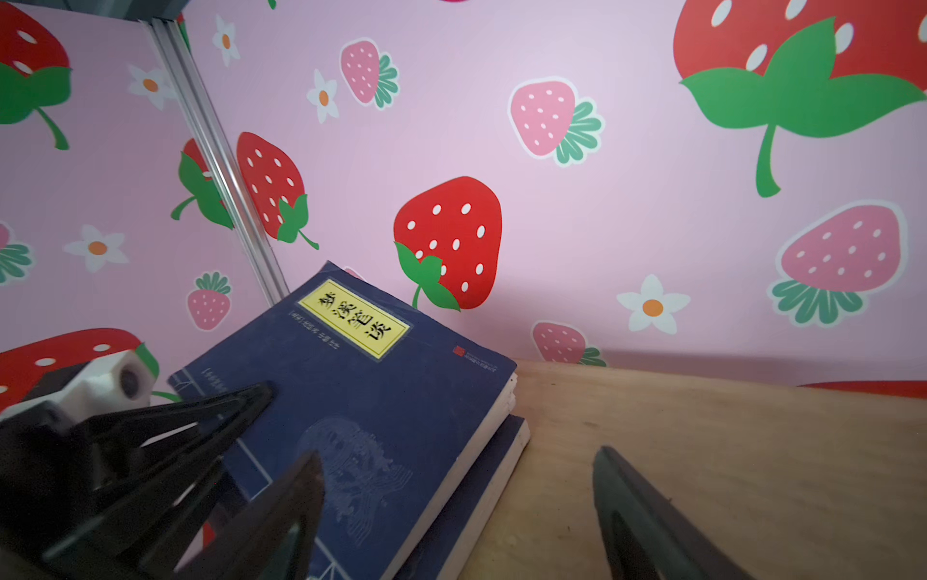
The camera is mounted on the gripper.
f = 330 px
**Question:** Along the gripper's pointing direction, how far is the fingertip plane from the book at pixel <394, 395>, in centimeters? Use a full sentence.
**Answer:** For the fingertips to be even with the book at pixel <394, 395>, the arm must advance 7.7 cm.

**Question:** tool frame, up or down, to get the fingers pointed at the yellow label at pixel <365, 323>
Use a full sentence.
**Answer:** For pointing at the yellow label at pixel <365, 323>, the required vertical shift in the gripper frame is down.

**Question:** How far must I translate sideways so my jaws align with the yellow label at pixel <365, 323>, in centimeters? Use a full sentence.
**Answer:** For the fingers to line up with the yellow label at pixel <365, 323>, the hand should shift 6.2 cm left.

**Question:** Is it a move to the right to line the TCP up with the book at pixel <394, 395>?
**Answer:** No

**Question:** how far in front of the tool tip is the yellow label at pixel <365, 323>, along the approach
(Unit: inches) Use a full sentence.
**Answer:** Only counting the approach direction, the yellow label at pixel <365, 323> is forward of the fingertip plane by 5.0 in.

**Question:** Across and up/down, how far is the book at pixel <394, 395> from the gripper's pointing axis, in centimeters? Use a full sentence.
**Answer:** The in-plane displacement from the gripper axis to the book at pixel <394, 395> amounts to 3.5 cm left and 4.9 cm down.

